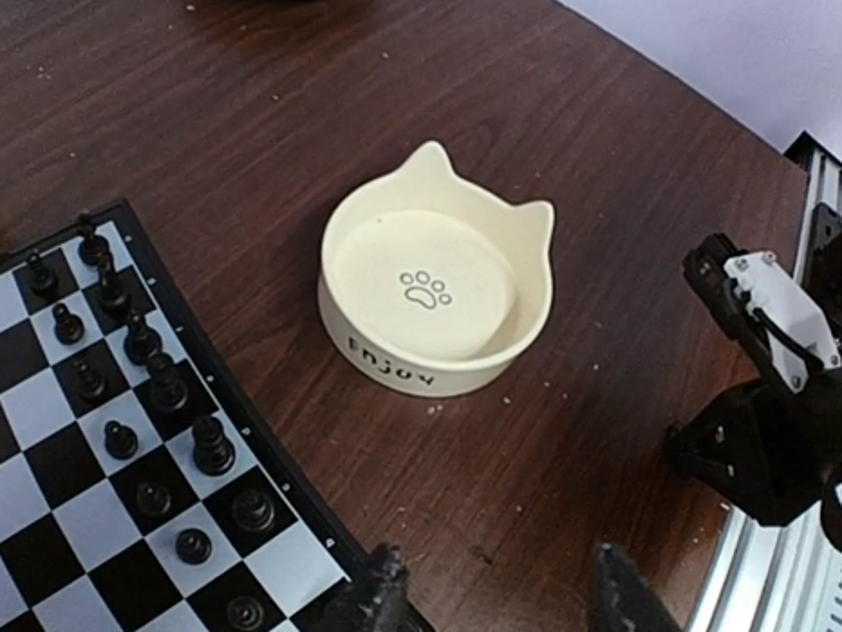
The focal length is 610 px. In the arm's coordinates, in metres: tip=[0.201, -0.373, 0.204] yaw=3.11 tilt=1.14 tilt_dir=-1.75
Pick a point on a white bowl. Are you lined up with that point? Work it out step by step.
White bowl: at (434, 293)
Where the gripper would land if it went straight down: (364, 630)
Error right in the picture ≈ 0.018 m
Error up in the picture ≈ 0.184 m
Picture right, in the arm's axes = (cos(yaw), sin(yaw)) = (cos(3.11), sin(3.11)) = (-1.000, 0.032)
Picture up, in the arm's axes = (-sin(yaw), cos(yaw)) = (-0.032, -1.000)
Move = error right · picture right + error up · picture up = 0.018 · (-1.000, 0.032) + 0.184 · (-0.032, -1.000) = (-0.024, -0.183) m
Goal = tip + move = (0.201, -0.373) + (-0.024, -0.183) = (0.177, -0.556) m
Length of the move = √((-0.024)² + (-0.183)²) = 0.185 m
Lined up (within 0.02 m)? 0.185 ≥ 0.02, so no
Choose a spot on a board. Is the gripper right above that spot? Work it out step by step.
Board: at (37, 567)
Where the gripper would land if it went straight down: (364, 630)
Error right in the picture ≈ -0.147 m
Error up in the picture ≈ -0.006 m (measured parallel to the ground, though from here the point appears above the landing spot)
Picture right, in the arm's axes = (cos(yaw), sin(yaw)) = (cos(3.11), sin(3.11)) = (-1.000, 0.032)
Picture up, in the arm's axes = (-sin(yaw), cos(yaw)) = (-0.032, -1.000)
Move = error right · picture right + error up · picture up = -0.147 · (-1.000, 0.032) + (-0.006) · (-0.032, -1.000) = (0.147, 0.001) m
Goal = tip + move = (0.201, -0.373) + (0.147, 0.001) = (0.348, -0.372) m
Length of the move = √(0.147² + 0.001²) = 0.147 m
Lined up (within 0.02 m)? 0.147 ≥ 0.02, so no
